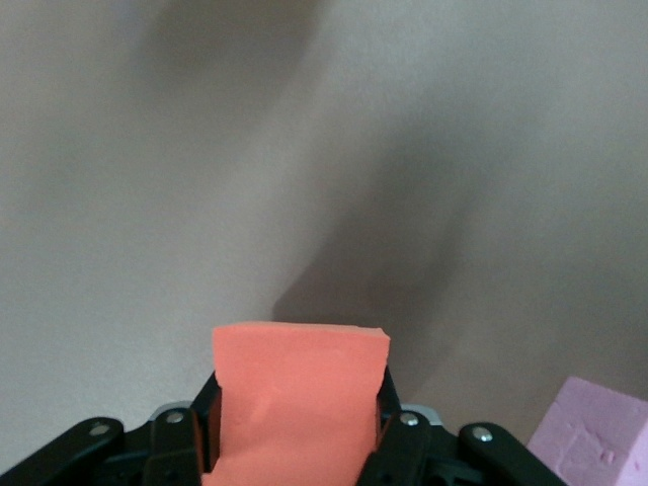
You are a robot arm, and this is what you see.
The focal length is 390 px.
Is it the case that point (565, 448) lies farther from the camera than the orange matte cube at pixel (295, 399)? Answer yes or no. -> yes
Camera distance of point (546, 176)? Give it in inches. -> 8.3 in
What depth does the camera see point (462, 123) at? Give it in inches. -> 8.5 in
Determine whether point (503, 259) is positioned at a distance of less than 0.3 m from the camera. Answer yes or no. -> yes
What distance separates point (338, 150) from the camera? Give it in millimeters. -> 214 mm
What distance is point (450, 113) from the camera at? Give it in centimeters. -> 21.6 cm
